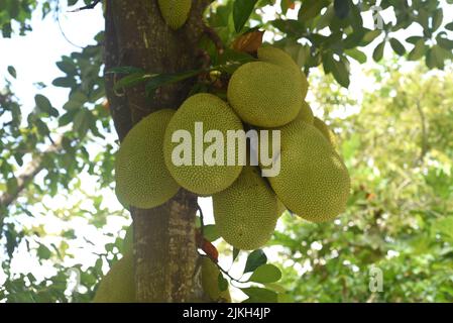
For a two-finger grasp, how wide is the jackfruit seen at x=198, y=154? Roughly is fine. ~0.2 meters
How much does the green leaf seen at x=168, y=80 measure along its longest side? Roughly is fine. ~0.2 meters
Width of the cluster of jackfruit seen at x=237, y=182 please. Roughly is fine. ~0.7 meters
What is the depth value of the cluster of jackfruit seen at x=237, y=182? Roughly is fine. ~2.6 meters
